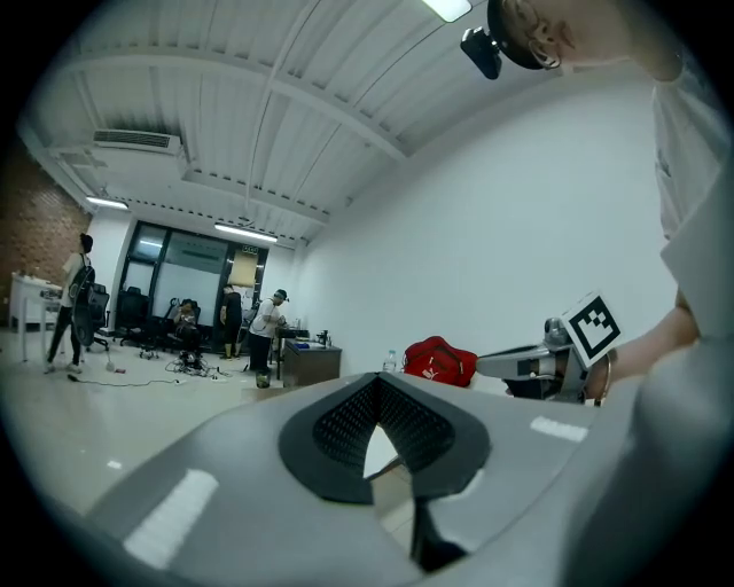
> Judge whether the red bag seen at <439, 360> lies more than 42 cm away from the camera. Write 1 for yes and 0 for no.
1
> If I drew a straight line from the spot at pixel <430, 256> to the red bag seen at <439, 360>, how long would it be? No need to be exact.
Just about 71 cm.
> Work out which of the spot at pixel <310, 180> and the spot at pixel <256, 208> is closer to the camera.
It looks like the spot at pixel <310, 180> is nearer.
